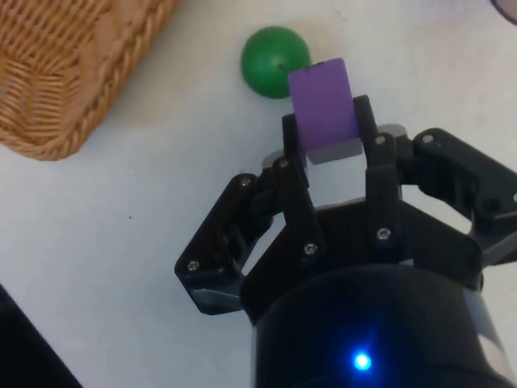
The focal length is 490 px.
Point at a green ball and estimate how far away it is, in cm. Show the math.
Location: (275, 52)
Edges: (253, 89), (293, 32)
Apparent span = √((293 − 253)² + (89 − 32)²) = 70 px
True span ≈ 4.1 cm
Distance from the camera = focal length × true span / apparent span = 490 × 4.1 / 70 = 28.7 cm
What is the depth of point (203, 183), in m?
0.396
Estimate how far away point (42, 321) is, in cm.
53.0
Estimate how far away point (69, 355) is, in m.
0.560
